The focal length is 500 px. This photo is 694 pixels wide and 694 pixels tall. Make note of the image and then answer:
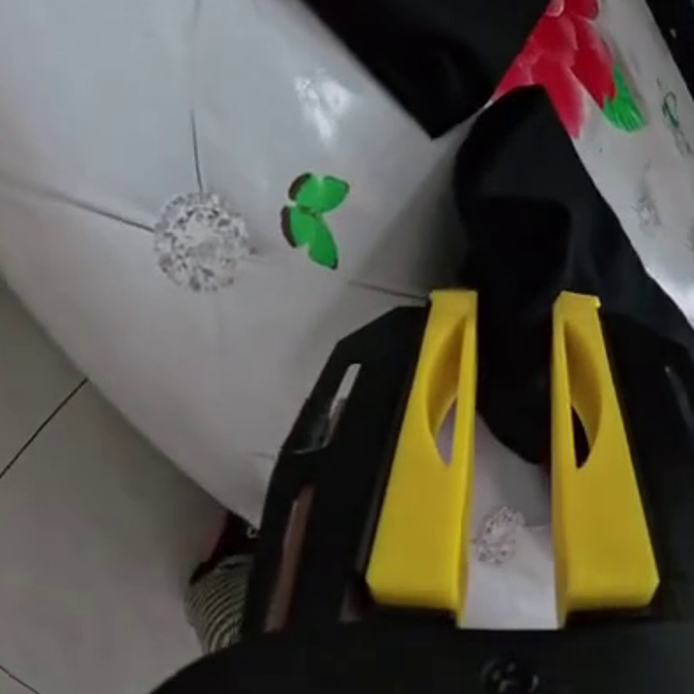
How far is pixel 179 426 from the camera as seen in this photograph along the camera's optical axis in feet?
0.570

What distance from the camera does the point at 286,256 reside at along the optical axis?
0.175m

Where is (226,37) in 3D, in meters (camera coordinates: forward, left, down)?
(0.161, 0.051, -0.107)

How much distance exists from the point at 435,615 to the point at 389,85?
19.8 cm

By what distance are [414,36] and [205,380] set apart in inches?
6.12

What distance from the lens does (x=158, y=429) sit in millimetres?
177

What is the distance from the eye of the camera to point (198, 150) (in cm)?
15.9

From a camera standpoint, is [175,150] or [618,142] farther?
[618,142]

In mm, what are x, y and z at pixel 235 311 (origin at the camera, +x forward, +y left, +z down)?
(167, 37, -11)

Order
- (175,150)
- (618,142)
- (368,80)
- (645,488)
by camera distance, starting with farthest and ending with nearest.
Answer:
(618,142) → (368,80) → (175,150) → (645,488)

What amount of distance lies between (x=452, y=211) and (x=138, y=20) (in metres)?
0.150

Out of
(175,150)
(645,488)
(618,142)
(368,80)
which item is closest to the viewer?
(645,488)

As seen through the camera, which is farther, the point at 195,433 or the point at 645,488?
the point at 195,433

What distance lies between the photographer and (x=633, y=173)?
0.304 meters

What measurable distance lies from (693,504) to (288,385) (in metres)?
0.135

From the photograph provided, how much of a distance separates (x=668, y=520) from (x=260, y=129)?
16.9 cm

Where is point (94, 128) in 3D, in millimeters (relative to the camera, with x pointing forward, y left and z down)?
(143, 84, -63)

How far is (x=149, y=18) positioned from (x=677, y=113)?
44.3 centimetres

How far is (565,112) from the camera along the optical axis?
0.859ft

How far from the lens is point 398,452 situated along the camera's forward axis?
0.272ft

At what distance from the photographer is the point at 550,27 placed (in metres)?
0.258

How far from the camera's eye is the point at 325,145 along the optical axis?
0.182 m
